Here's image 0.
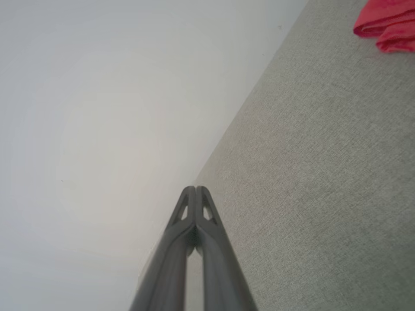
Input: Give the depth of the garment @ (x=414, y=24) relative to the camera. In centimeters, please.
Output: 14.3 centimetres
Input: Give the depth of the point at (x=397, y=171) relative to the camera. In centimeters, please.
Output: 13.7 centimetres
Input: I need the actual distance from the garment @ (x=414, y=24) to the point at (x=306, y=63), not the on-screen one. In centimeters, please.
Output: 12.0 centimetres
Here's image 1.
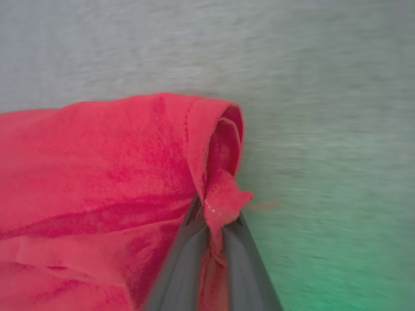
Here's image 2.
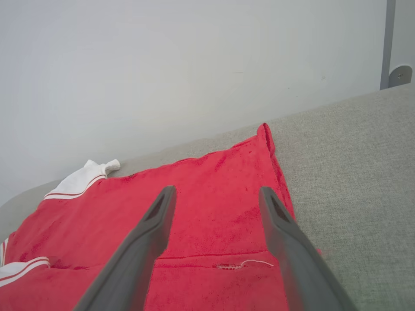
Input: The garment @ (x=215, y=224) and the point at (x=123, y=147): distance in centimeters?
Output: 47.9 centimetres
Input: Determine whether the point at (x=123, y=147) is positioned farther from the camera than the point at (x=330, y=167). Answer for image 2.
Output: yep
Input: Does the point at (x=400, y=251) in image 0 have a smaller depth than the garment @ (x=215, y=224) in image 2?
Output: yep
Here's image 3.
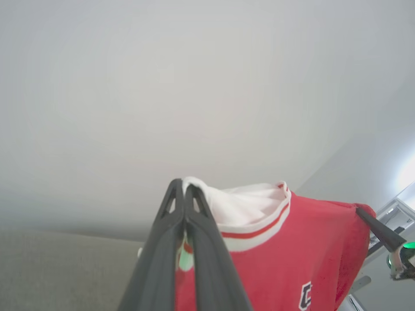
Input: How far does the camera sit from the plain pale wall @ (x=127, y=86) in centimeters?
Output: 31.6 centimetres
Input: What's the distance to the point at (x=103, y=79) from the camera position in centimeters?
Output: 29.8 centimetres
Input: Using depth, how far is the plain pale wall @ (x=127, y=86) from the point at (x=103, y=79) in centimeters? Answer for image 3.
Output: 3.6 centimetres
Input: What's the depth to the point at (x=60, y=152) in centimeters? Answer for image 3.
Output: 33.9 centimetres
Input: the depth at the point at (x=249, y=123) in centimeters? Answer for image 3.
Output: 43.9 centimetres
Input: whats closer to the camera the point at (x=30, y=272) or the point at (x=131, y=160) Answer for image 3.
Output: the point at (x=30, y=272)
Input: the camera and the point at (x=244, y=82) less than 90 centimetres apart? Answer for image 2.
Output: yep
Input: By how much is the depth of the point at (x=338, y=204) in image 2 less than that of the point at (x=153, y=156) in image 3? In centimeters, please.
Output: 23.4 centimetres
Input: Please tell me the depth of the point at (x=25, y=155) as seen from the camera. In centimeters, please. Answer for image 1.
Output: 15.4 centimetres
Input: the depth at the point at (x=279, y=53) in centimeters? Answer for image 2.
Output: 38.4 centimetres
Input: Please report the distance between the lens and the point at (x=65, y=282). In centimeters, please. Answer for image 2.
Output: 21.6 centimetres
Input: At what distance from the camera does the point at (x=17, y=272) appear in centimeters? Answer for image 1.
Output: 16.3 centimetres
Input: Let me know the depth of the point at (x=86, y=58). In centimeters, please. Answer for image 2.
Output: 44.2 centimetres
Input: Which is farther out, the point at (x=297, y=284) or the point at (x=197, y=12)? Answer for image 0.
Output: the point at (x=197, y=12)
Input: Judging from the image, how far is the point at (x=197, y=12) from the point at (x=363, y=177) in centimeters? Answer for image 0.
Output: 46.1 centimetres
